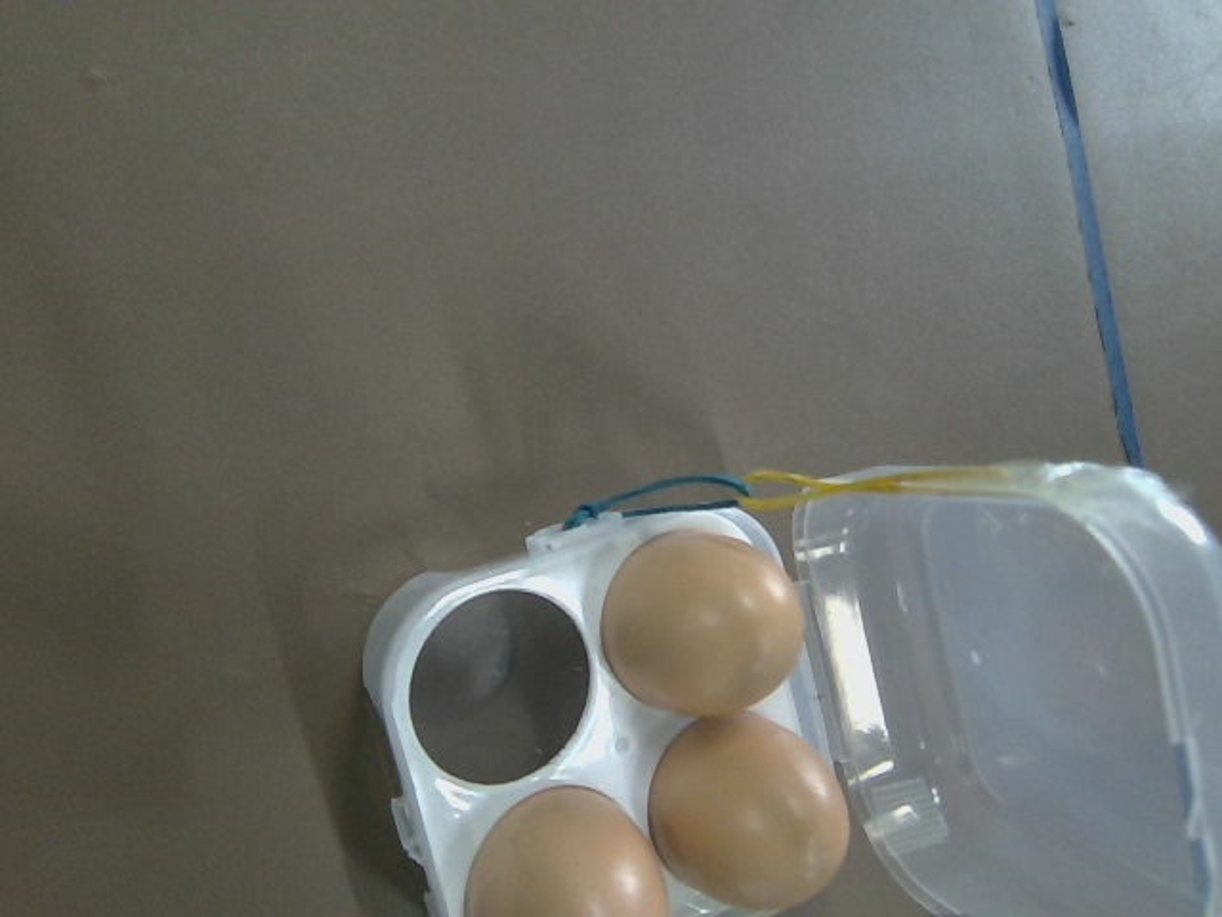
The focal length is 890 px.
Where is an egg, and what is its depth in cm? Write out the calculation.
Pixel: (749, 812)
Edge pixels: (657, 767), (843, 860)
Span in the image = sqrt((843 - 657)^2 + (860 - 767)^2) = 208 px
Physical span: about 4.6 cm
Distance = focal length * physical span / span in the image = 890 * 4.6 / 208 = 19.7 cm
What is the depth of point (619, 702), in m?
0.21
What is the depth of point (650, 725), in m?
0.21
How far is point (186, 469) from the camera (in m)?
0.20
